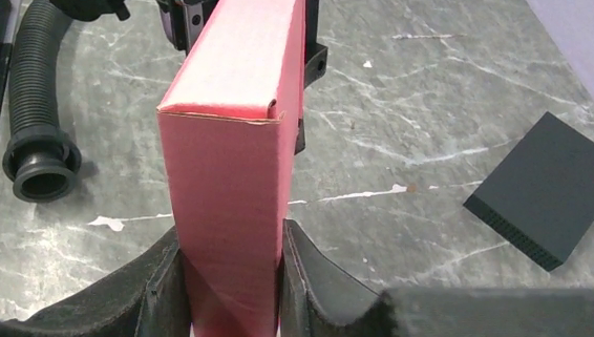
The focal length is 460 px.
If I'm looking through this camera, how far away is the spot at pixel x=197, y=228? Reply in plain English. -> The distance from the camera to the spot at pixel x=197, y=228 is 10.5 centimetres.
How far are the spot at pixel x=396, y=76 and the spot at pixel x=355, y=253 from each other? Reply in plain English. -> Straight-line distance, the spot at pixel x=396, y=76 to the spot at pixel x=355, y=253: 24.6 centimetres.
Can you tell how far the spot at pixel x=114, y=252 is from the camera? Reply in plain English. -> As far as I can tell, the spot at pixel x=114, y=252 is 41.1 centimetres from the camera.
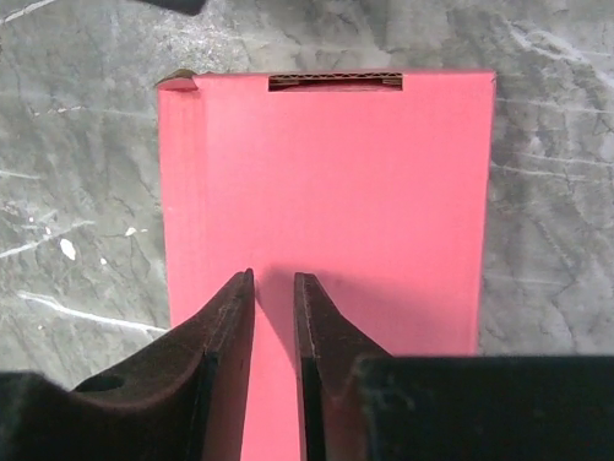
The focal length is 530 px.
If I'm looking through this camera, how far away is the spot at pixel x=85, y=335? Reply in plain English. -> The distance from the camera to the spot at pixel x=85, y=335 is 20.8 centimetres.
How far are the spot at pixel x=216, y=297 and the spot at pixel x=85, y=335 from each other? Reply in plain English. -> Straight-line distance, the spot at pixel x=216, y=297 to the spot at pixel x=85, y=335: 11.5 centimetres.
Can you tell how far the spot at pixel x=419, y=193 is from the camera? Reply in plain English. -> As far as I can tell, the spot at pixel x=419, y=193 is 13.9 centimetres from the camera.
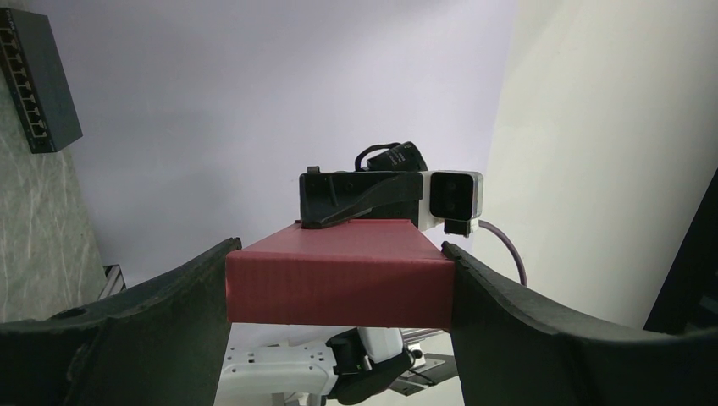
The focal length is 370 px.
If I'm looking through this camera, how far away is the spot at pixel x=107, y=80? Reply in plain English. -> The distance from the camera to the spot at pixel x=107, y=80 is 57.7 centimetres.
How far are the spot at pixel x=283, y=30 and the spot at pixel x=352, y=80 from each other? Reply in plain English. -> Straight-line distance, the spot at pixel x=283, y=30 to the spot at pixel x=352, y=80: 15.9 centimetres.
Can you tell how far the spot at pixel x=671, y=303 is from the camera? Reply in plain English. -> As far as I can tell, the spot at pixel x=671, y=303 is 171.9 centimetres from the camera.
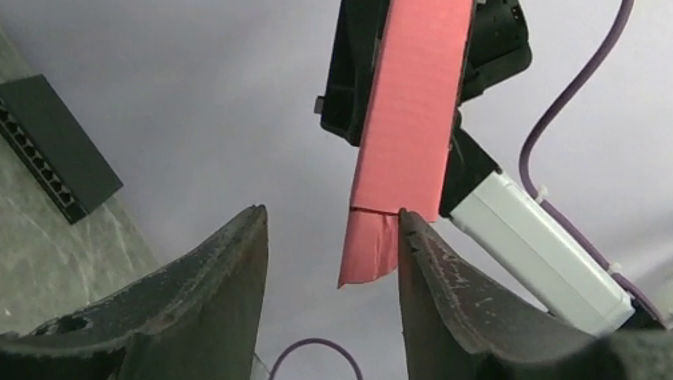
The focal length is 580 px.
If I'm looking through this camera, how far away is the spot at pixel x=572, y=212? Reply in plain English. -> The distance from the camera to the spot at pixel x=572, y=212 is 81.8 centimetres.
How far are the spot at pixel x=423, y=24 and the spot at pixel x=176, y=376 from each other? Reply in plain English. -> Straight-line distance, the spot at pixel x=423, y=24 to the spot at pixel x=176, y=376: 13.0 centimetres.
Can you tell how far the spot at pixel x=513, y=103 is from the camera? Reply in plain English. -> As far as I can tell, the spot at pixel x=513, y=103 is 76.6 centimetres from the camera.
